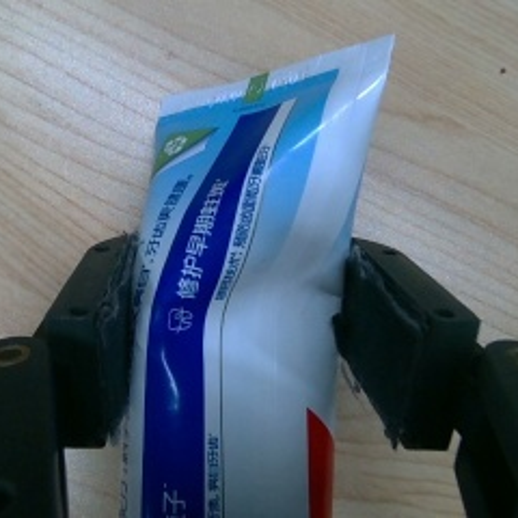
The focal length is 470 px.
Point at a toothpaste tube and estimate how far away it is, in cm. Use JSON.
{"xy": [262, 139], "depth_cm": 9.1}
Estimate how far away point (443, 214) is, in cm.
12.7
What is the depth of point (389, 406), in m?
0.079
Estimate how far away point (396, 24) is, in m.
0.133
